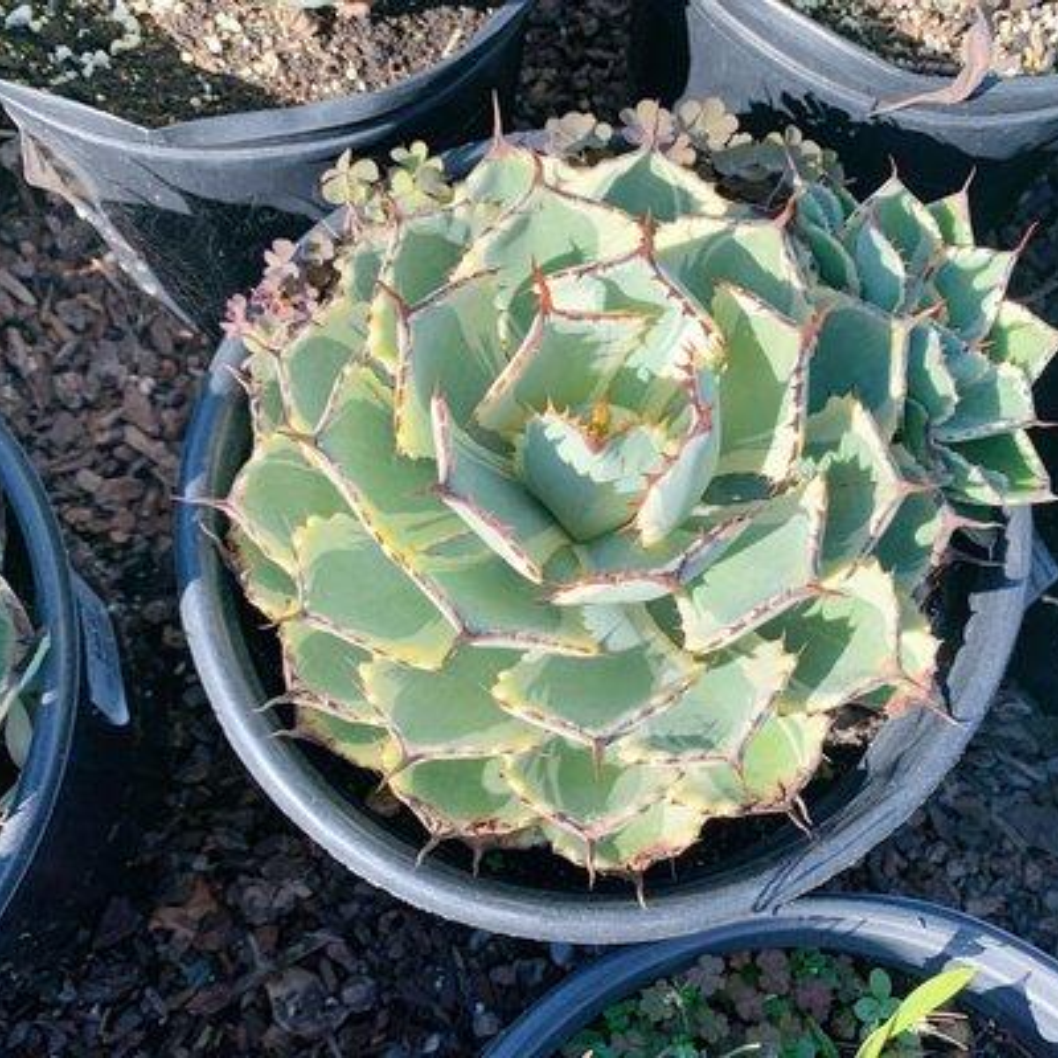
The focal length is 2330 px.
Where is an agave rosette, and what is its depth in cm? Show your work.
Location: (617, 477)
Opposite edges: (284, 651), (1006, 271)
Span in the image = sqrt((1006 - 284)^2 + (651 - 271)^2) = 816 px
Real span ≈ 25.4 cm
Depth = focal length * real span / span in the image = 2330 * 25.4 / 816 = 72.5 cm
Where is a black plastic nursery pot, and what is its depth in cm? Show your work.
Location: (543, 882)
Opposite edges: (202, 675), (900, 818)
Span in the image = sqrt((900 - 202)^2 + (818 - 675)^2) = 712 px
Real span ≈ 23.8 cm
Depth = focal length * real span / span in the image = 2330 * 23.8 / 712 = 77.9 cm
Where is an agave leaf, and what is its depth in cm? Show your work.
Location: (599, 689)
Opposite edges: (503, 704), (699, 670)
Span in the image = sqrt((699 - 503)^2 + (704 - 670)^2) = 199 px
Real span ≈ 6.1 cm
Depth = focal length * real span / span in the image = 2330 * 6.1 / 199 = 71.4 cm
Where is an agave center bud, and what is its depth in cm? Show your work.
Location: (591, 466)
Opposite edges: (519, 469), (665, 461)
Span in the image = sqrt((665 - 519)^2 + (469 - 461)^2) = 146 px
Real span ≈ 4.4 cm
Depth = focal length * real span / span in the image = 2330 * 4.4 / 146 = 70.2 cm
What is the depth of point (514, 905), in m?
0.761
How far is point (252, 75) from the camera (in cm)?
89.7
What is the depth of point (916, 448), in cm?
76.2
